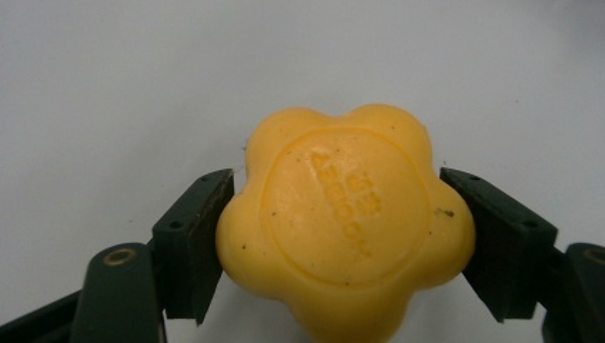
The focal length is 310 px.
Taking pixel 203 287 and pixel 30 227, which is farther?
pixel 30 227

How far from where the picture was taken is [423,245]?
0.065 m

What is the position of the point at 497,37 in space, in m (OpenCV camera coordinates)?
(0.094, -0.064, 0.148)

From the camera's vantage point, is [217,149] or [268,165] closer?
[268,165]

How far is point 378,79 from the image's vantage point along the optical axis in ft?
0.466

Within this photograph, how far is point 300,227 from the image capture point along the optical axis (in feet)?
0.214

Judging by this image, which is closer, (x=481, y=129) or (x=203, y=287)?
(x=203, y=287)

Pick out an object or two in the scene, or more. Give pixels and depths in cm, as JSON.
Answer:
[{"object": "yellow flower-shaped soap", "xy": [343, 220], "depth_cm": 6.5}]

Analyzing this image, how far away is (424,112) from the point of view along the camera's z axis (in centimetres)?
13.7

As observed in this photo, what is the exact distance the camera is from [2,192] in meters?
0.130

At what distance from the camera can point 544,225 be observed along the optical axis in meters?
0.066

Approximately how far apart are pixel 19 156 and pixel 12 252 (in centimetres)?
4.2

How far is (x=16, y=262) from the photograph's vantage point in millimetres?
122

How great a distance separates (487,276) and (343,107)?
0.087 meters

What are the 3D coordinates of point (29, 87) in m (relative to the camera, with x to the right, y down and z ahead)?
(-0.129, -0.040, 0.145)

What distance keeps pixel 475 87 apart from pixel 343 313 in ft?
0.409

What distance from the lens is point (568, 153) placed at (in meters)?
0.130

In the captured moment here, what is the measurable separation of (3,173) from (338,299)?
0.156m
